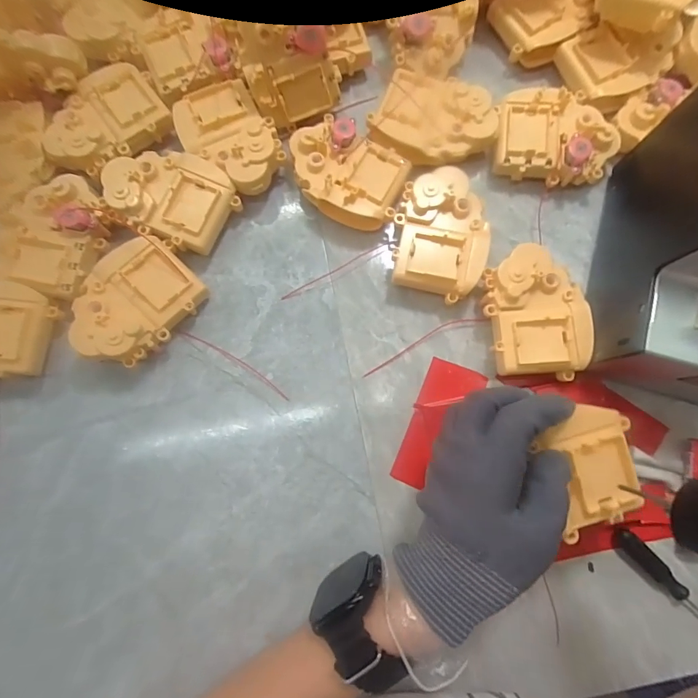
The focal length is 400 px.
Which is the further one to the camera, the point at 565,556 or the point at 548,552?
the point at 565,556

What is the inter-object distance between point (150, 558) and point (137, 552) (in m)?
0.01

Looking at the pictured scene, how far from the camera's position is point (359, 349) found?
1.081 feet

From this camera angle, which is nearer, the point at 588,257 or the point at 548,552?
the point at 548,552

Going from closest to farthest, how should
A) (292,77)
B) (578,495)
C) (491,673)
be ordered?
(578,495) → (491,673) → (292,77)

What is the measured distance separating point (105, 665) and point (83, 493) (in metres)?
0.12

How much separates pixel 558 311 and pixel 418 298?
0.348ft

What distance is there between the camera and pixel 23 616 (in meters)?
0.29

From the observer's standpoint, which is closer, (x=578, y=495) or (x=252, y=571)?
(x=578, y=495)

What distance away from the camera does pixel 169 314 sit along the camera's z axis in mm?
308

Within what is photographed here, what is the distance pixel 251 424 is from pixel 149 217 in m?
0.18

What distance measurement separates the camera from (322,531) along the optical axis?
302 mm

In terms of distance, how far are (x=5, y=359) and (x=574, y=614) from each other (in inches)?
17.82

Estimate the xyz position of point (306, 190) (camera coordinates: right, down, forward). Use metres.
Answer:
(-0.034, -0.129, 0.327)

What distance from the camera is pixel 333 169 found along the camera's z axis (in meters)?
0.33

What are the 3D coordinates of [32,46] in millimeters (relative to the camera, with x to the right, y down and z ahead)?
(-242, -232, 308)

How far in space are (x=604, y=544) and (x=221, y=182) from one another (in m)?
0.41

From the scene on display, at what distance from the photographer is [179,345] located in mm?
327

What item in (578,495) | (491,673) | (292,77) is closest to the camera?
(578,495)

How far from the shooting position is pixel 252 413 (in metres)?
0.32

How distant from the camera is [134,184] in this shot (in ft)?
1.04

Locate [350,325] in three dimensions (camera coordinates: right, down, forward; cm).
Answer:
(0.1, -1.9, 33.3)

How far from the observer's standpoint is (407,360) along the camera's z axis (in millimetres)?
327
